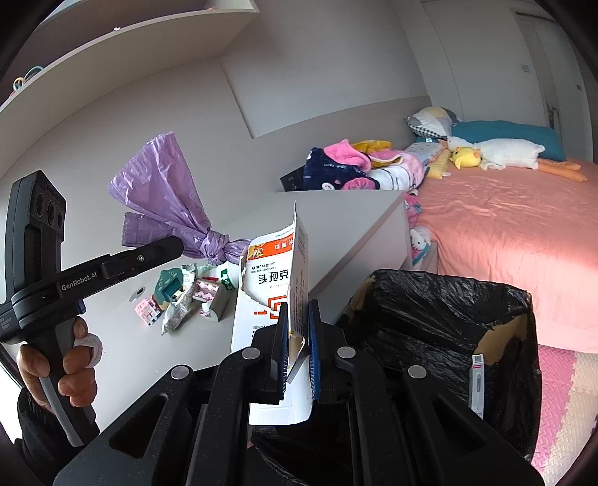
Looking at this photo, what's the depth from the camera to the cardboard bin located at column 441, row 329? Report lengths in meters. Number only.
0.372
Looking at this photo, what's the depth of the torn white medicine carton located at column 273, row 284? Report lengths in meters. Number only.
0.159
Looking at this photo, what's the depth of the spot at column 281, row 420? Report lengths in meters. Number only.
0.104
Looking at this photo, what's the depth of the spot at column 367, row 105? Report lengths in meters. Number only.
1.142
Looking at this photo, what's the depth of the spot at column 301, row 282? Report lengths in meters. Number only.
0.134
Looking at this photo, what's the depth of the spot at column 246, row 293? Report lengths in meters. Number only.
0.166
